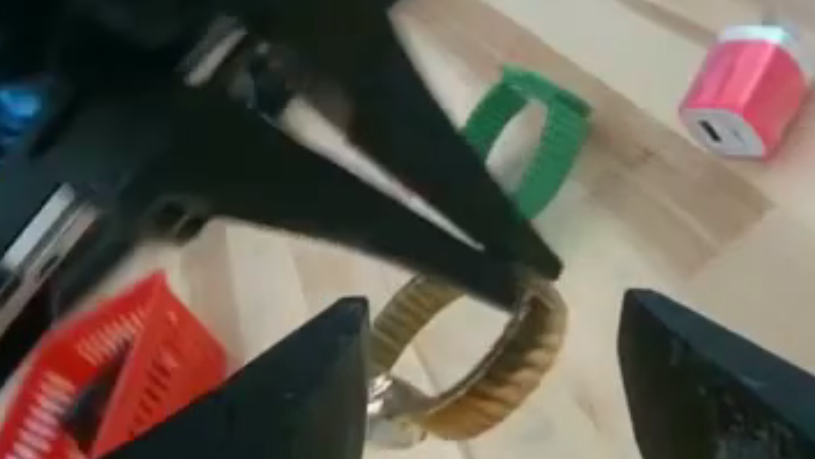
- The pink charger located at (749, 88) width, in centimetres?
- 3.3 cm
